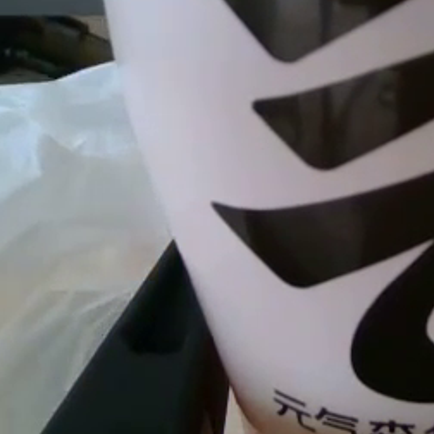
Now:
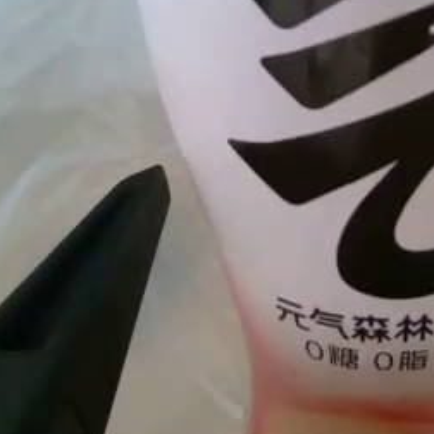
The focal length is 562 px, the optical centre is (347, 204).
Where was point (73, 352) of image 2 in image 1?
on the gripper
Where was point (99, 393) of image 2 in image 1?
on the gripper
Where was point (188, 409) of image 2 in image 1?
out of view
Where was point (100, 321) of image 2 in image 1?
on the gripper
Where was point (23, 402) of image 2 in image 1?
on the gripper
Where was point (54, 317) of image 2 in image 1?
on the gripper
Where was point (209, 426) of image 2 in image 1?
out of view
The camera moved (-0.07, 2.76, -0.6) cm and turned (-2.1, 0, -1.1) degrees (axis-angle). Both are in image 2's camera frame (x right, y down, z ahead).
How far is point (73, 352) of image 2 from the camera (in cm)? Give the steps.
Same point in image 1: it moves with the camera, so can't triangulate
Estimated depth ≈ 7.7 cm
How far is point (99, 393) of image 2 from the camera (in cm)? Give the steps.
Same point in image 1: it moves with the camera, so can't triangulate
Estimated depth ≈ 8.6 cm
